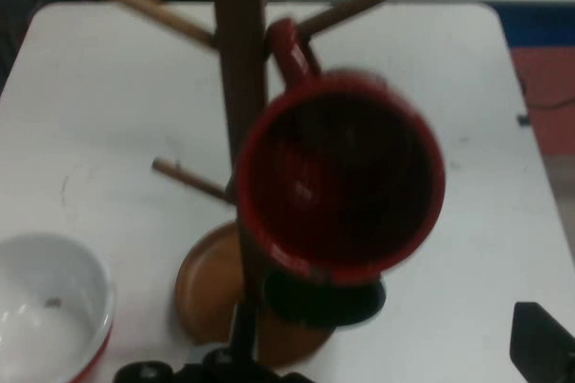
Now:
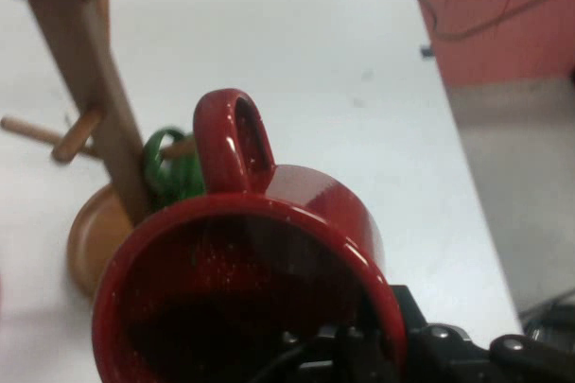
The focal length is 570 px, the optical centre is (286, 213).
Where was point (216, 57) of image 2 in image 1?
hidden
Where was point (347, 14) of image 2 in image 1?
[443, 82]
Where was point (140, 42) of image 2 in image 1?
hidden
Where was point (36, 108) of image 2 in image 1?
[148, 154]
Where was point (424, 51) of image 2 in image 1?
[521, 120]
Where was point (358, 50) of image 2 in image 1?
[455, 116]
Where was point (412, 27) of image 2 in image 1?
[509, 97]
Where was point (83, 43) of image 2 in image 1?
[255, 97]
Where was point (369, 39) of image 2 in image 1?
[465, 106]
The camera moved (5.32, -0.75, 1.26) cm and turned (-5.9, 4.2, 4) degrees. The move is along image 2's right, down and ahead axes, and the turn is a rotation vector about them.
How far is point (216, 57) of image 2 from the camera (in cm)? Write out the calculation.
Same point in image 1: hidden, so can't triangulate
Depth by eye ≈ 62.9 cm
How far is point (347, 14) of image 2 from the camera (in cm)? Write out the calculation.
Same point in image 1: (443, 82)
Lens distortion: small
Corrected for the turn = (443, 82) rotated by (5.9, -4.2, -4) degrees = (391, 12)
Shift in x = 391 - 347 = 44 px
Pixels from centre = 391 - 286 = 105 px
Depth = (focal length * move right - pixels from centre * move ahead) / shift = (570 * 5.32 - 105 * 1.26) / 44 = (3032.4 - 132.3) / 44 = 2900.1 / 44 = 65.9 cm
